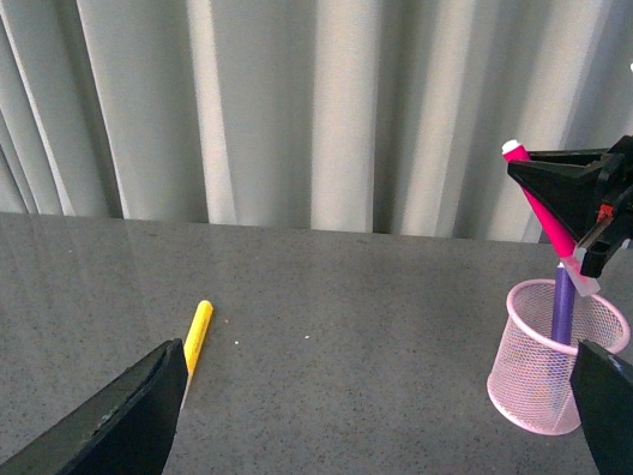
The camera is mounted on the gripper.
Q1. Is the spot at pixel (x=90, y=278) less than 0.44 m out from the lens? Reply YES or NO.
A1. NO

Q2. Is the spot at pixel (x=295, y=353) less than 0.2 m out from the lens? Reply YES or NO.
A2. NO

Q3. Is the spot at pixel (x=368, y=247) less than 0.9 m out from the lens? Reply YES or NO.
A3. YES

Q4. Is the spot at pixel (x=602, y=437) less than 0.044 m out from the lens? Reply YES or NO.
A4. NO

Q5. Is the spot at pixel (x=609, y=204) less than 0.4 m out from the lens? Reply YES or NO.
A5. YES

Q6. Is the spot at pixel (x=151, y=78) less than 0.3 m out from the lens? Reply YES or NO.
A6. NO

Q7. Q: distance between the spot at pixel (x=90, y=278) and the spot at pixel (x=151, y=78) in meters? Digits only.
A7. 0.255

